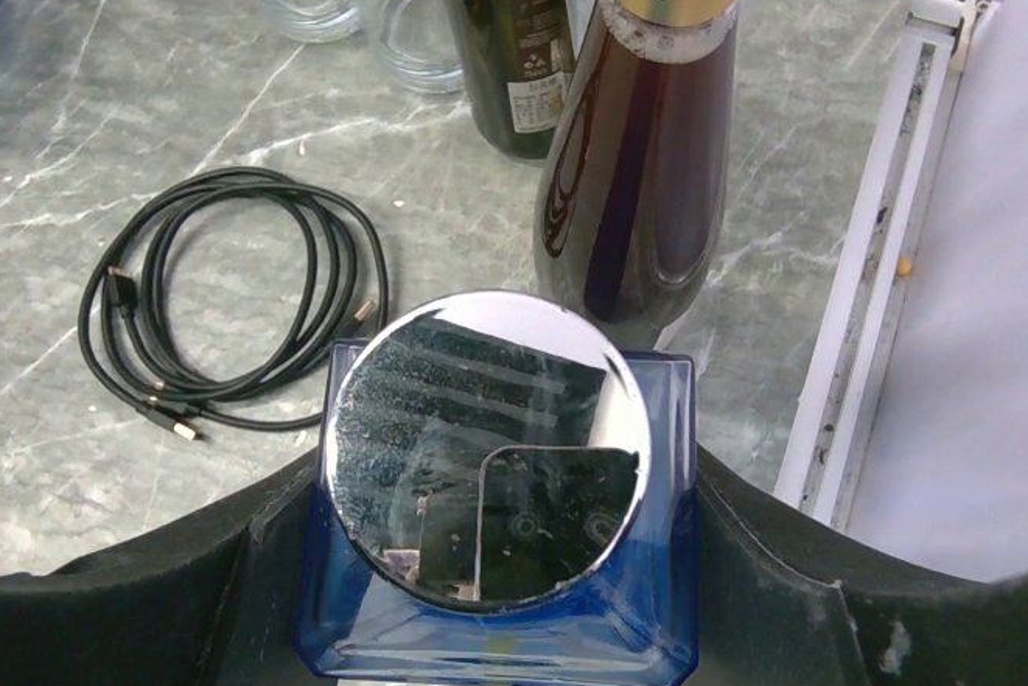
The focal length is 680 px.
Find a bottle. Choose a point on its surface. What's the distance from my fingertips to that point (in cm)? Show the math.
Where the fingertips would meet: pixel (511, 439), depth ~ 14.9 cm
Bottle: pixel (629, 203), depth ~ 20.5 cm
Ahead = object depth - fingertip depth = 20.5 - 14.9 = 5.6 cm
Right of the fingertips ~ 3.3 cm
Down from the fingertips ~ -6.5 cm
Distance = sqrt(ahead**2 + right**2 + down**2) = sqrt(5.6**2 + 3.3**2 + (-6.5)**2) = 9.2 cm
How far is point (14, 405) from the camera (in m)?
0.399
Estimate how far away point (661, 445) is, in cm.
10.6
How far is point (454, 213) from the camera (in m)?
0.418
